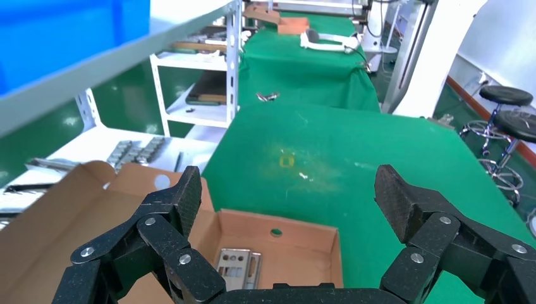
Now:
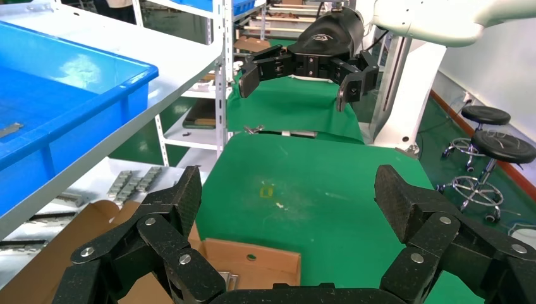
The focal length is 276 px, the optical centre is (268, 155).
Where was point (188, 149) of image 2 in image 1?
[193, 126]
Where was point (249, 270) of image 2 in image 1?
[273, 247]
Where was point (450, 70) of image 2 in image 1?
[466, 51]
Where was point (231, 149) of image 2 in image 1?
[244, 116]
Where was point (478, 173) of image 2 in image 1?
[497, 156]
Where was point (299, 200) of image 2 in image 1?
[325, 170]
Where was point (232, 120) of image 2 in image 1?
[239, 93]
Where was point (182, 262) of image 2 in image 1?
on the gripper
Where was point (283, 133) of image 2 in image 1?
hidden
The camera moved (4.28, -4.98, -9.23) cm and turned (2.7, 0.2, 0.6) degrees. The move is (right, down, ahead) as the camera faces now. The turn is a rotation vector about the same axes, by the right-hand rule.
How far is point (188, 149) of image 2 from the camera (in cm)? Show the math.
Same point in image 1: (193, 126)
Lens distortion: small
With the camera's turn undone = (193, 126) rotated by (-2.7, -0.2, -0.6) degrees = (192, 140)
Shift in y = 140 - 149 = -9 px, too small to triangulate
Depth by eye ~ 197.0 cm
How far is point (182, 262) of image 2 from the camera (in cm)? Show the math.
Same point in image 1: it moves with the camera, so can't triangulate
Depth by eye ~ 8.6 cm
